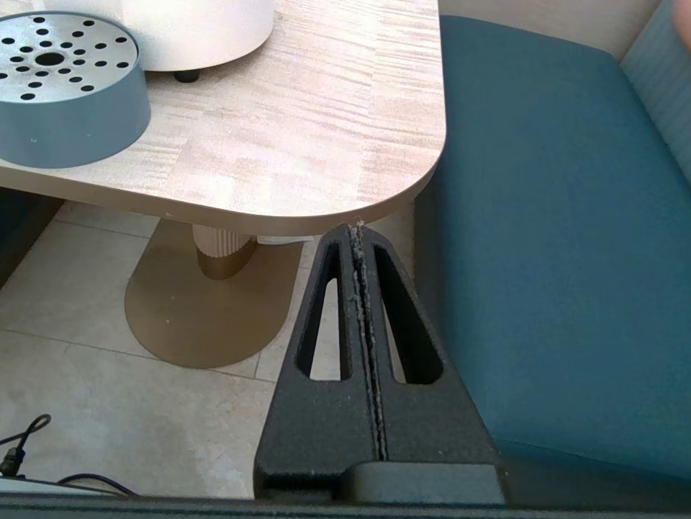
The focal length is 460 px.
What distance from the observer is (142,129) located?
0.327m

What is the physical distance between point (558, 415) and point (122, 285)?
952mm

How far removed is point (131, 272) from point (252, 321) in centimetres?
32.7

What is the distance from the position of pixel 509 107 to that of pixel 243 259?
2.272 feet

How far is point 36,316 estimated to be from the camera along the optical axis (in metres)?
1.001

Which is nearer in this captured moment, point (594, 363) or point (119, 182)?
point (119, 182)

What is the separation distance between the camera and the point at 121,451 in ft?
2.829

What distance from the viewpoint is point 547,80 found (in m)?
1.059

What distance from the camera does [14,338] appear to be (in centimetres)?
96.1

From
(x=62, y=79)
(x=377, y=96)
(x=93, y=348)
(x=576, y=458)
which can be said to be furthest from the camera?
(x=93, y=348)

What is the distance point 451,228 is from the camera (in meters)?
0.734

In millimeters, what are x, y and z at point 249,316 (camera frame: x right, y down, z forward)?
(-233, 136, 1105)

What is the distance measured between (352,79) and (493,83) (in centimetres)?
72.6

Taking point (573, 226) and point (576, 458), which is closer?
point (576, 458)

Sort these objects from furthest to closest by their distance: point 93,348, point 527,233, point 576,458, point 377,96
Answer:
point 93,348 → point 527,233 → point 576,458 → point 377,96

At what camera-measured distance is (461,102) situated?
0.960 m

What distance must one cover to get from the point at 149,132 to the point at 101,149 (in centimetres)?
4.3

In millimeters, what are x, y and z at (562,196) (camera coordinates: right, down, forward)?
(369, -108, 819)

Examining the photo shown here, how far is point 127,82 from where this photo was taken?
29.7 centimetres

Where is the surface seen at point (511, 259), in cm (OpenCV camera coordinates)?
(24.3, 0.0, 70.3)

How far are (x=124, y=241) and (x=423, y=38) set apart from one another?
37.97 inches

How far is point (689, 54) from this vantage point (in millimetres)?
1079

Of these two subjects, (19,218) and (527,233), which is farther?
(19,218)
